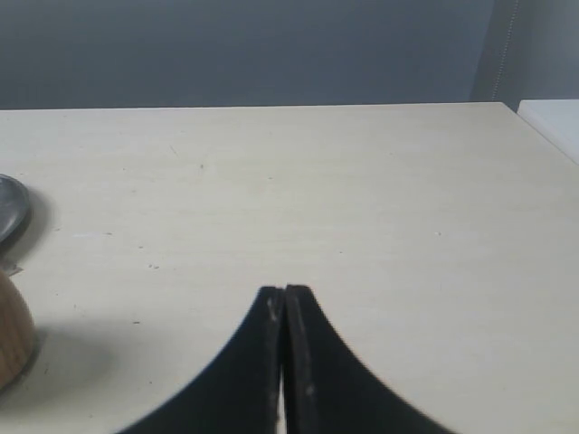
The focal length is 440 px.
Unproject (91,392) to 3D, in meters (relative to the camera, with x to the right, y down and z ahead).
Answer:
(-0.125, 0.124, 0.288)

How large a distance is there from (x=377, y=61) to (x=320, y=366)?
2.904 feet

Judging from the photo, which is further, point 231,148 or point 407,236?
point 231,148

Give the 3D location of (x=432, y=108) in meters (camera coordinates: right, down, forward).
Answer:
(0.215, -0.134, 0.665)

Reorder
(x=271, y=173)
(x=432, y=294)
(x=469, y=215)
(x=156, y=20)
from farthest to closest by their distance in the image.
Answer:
(x=156, y=20) > (x=271, y=173) > (x=469, y=215) > (x=432, y=294)

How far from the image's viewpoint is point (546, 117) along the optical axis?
2.031 ft

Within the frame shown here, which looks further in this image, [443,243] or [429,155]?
[429,155]

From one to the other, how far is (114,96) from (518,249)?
0.81 metres

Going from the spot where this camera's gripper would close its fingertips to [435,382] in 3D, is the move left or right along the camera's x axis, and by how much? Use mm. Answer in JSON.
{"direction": "right", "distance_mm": 97}

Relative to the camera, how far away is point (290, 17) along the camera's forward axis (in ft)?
2.75

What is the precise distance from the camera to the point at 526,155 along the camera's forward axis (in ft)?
1.80

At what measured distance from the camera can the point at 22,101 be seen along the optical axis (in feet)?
3.02

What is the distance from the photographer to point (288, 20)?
0.84 m

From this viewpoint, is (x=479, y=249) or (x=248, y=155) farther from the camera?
(x=248, y=155)

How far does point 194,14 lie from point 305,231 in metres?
0.58

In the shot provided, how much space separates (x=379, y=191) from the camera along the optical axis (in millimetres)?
482

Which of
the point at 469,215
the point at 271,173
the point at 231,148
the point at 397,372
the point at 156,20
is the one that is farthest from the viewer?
the point at 156,20

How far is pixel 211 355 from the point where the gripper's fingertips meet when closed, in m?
0.21

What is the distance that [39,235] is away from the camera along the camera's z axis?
419 mm

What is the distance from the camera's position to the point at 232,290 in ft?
1.18

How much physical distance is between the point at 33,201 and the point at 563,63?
0.94m

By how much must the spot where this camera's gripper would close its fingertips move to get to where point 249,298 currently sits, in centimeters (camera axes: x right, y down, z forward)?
(-3.0, 4.7, 23.3)

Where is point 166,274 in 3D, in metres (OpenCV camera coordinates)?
(-0.102, 0.064, 0.376)

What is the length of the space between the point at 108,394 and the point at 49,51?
0.79 m

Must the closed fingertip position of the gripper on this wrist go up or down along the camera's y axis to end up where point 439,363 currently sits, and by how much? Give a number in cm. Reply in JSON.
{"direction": "down", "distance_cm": 8.0}

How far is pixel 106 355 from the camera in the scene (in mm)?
311

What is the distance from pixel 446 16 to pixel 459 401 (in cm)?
76.8
